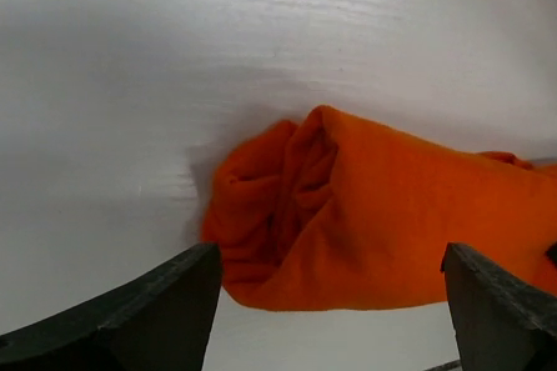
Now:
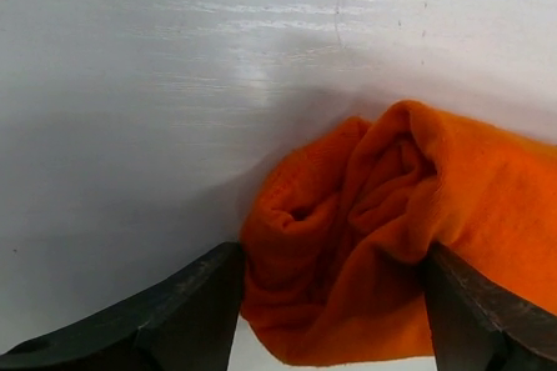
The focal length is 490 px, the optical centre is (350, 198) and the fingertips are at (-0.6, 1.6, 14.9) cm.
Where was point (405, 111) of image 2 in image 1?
[320, 112]
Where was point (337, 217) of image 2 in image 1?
[281, 193]
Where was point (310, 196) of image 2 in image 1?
[253, 168]
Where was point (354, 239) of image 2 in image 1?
[297, 212]
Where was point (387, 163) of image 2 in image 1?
[314, 154]
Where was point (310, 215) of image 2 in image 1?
[253, 181]
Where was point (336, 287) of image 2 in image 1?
[288, 254]
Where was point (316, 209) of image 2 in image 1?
[259, 180]
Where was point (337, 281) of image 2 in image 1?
[289, 249]
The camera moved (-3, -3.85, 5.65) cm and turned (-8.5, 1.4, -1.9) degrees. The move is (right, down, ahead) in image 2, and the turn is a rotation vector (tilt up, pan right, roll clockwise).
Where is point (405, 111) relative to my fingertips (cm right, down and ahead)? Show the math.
Match in image 1: (320, 112)
Lens distortion: small
Without the rotation = (320, 112) rotated by (8.5, -1.4, 1.9) degrees = (311, 33)
Parallax in x = 311 - 405 = -94 px
Pixels from centre = 311 - 350 = -39 px
Depth = (focal length * move right - pixels from centre * move ahead) / parallax = (490 * (-3) - (-39) * 5.65) / (-94) = (-1470 - (-220.35)) / (-94) = -1249.65 / (-94) = 13.3 cm
Right of the camera = (x - centre x) * depth / focal length = (405 - 350) * 13.3 / 490 = 1.5 cm
Down from the camera = (y - centre y) * depth / focal length = (111 - 198) * 13.3 / 490 = -2.4 cm
Offset = (right, down, depth) - fingertips = (1.5, -2.4, 13.3) - (-0.6, 1.6, 14.9) = (2.1, -4.0, -1.6) cm
Between the fingers? no
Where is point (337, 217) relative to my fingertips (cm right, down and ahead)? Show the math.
Match in image 1: (281, 193)
Lens distortion: small
Without the rotation = (281, 193) rotated by (8.5, -1.4, 1.9) degrees = (269, 117)
Parallax in y = 117 - 217 = -100 px
Pixels from centre = 117 - 198 = -81 px
Depth = (focal length * move down - pixels from centre * move ahead) / parallax = (490 * (-3.85) - (-81) * 5.65) / (-100) = (-1886.5 - (-457.65)) / (-100) = -1428.85 / (-100) = 14.3 cm
Right of the camera = (x - centre x) * depth / focal length = (337 - 350) * 14.3 / 490 = -0.4 cm
Down from the camera = (y - centre y) * depth / focal length = (217 - 198) * 14.3 / 490 = 0.6 cm
Offset = (right, down, depth) - fingertips = (-0.4, 0.6, 14.3) - (-0.6, 1.6, 14.9) = (0.2, -1.0, -0.6) cm
Between the fingers? maybe
